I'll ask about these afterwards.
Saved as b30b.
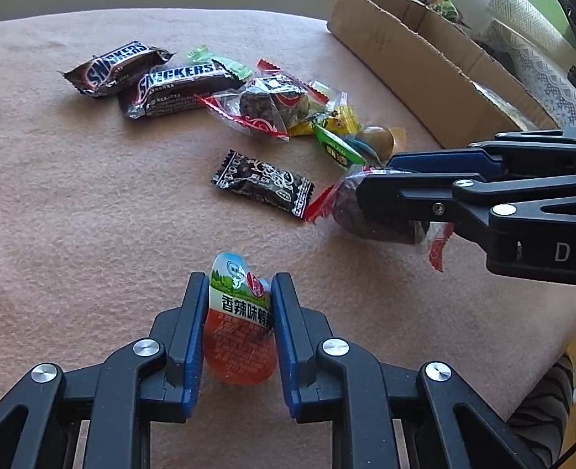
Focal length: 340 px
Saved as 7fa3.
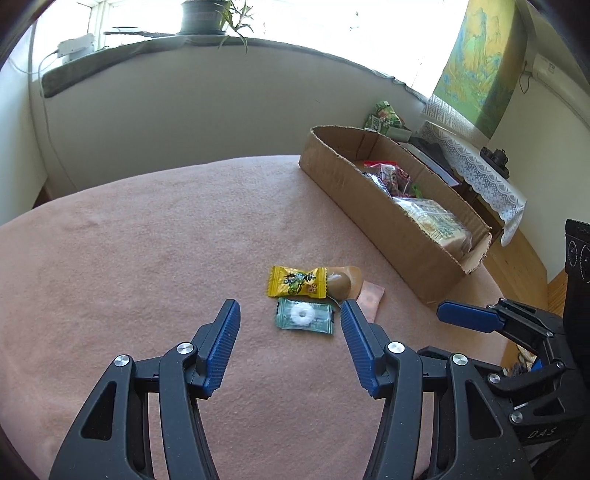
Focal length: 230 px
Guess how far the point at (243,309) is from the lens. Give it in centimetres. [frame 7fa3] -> 16.7 cm
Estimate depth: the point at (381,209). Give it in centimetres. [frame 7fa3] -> 21.0 cm
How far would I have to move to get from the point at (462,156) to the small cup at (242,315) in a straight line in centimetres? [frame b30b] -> 12.0 cm
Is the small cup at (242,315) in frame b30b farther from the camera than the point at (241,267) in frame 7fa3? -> no
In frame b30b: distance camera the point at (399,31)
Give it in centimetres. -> 24.4 cm
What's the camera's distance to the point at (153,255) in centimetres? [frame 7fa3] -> 17.5 cm
